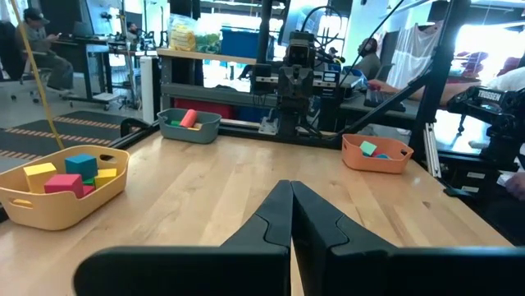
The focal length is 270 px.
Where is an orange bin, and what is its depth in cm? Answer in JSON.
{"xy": [392, 147], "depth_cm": 68.6}
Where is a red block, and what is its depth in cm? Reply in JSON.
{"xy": [88, 188], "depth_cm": 37.8}
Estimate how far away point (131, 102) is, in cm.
395.0
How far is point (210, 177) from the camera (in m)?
0.516
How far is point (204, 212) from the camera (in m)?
0.406
